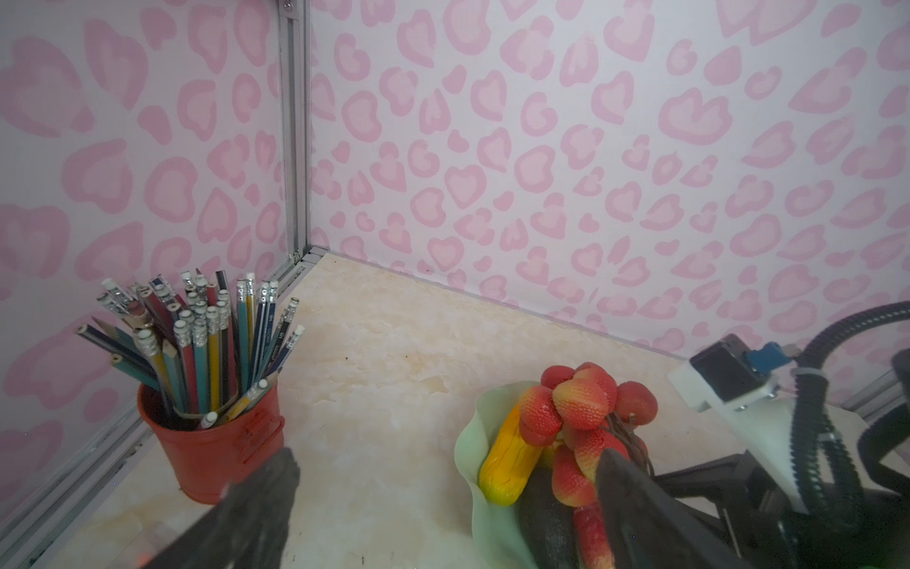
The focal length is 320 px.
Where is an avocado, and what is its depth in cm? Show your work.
Position in the image: (545, 518)
Endpoints: (518, 522), (572, 516)
Apparent span = sqrt((572 - 518)^2 + (522 - 516)^2) = 54 px
Actual span: about 5.2 cm
Depth = focal length * actual span / apparent span = 320 * 5.2 / 54 = 30.8 cm
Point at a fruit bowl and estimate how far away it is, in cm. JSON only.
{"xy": [500, 546], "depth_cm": 30.6}
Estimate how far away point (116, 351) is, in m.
0.217
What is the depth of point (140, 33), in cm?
29.7
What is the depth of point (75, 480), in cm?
30.8
